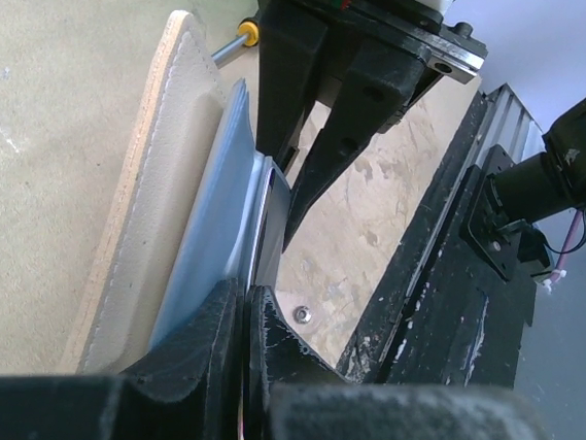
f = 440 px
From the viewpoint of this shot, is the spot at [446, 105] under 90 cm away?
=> yes
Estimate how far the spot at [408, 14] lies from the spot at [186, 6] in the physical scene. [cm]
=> about 22.9 cm
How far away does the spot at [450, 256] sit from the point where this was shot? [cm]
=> about 39.7 cm
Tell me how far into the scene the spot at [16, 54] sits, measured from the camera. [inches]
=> about 8.6 in
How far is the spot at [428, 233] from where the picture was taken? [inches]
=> about 15.6 in
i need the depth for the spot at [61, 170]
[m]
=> about 0.209 m
